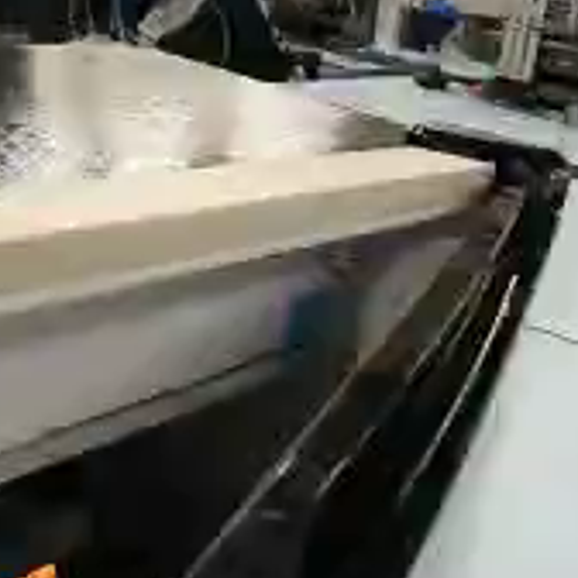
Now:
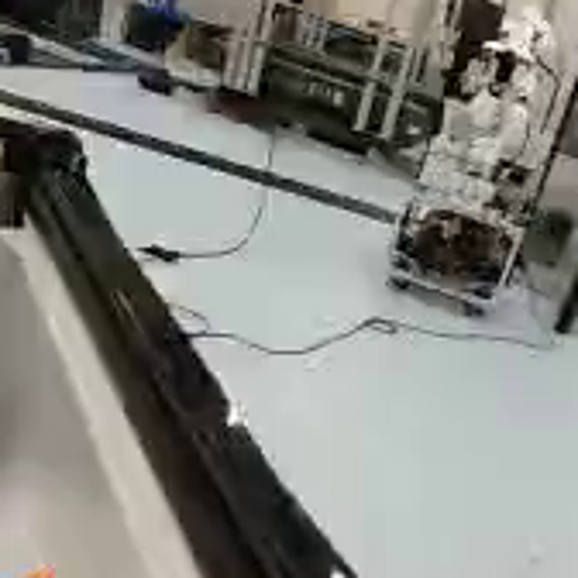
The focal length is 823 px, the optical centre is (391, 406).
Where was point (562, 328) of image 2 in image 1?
out of view
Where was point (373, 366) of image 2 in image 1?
out of view
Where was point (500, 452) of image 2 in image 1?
out of view
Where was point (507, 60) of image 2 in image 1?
out of view
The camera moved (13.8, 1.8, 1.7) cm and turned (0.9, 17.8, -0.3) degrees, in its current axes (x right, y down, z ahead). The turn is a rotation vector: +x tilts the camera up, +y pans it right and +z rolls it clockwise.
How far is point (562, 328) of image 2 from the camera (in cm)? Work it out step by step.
Same point in image 1: out of view, so can't triangulate
Depth ~ 374.6 cm
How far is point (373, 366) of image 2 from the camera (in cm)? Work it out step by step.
Same point in image 1: out of view, so can't triangulate
Depth ~ 270.5 cm
